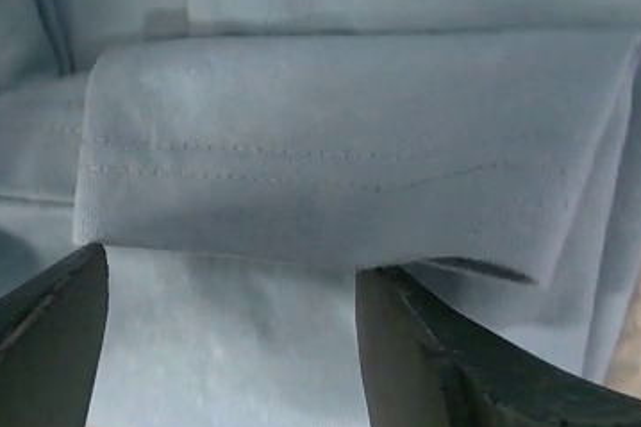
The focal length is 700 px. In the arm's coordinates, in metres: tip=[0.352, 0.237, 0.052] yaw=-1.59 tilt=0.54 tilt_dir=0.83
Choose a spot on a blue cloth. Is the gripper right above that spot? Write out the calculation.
Blue cloth: at (272, 22)
Going straight down, the gripper lands at: (228, 262)
Gap right in the image ≈ -0.005 m (measured parallel to the ground, though from here the point appears right of the landing spot)
Gap up in the image ≈ 0.041 m
Image right, in the arm's axes = (cos(yaw), sin(yaw)) = (cos(-1.59), sin(-1.59)) = (-0.019, -1.000)
Image up, in the arm's axes = (-sin(yaw), cos(yaw)) = (1.000, -0.019)
Move = gap right × image right + gap up × image up = -0.005 × (-0.019, -1.000) + 0.041 × (1.000, -0.019) = (0.041, 0.004) m
Target = tip + move = (0.352, 0.237) + (0.041, 0.004) = (0.393, 0.241) m
Distance to move = √(0.041² + 0.004²) = 0.041 m
Lined up (within 0.02 m)? 0.041 ≥ 0.02, so no
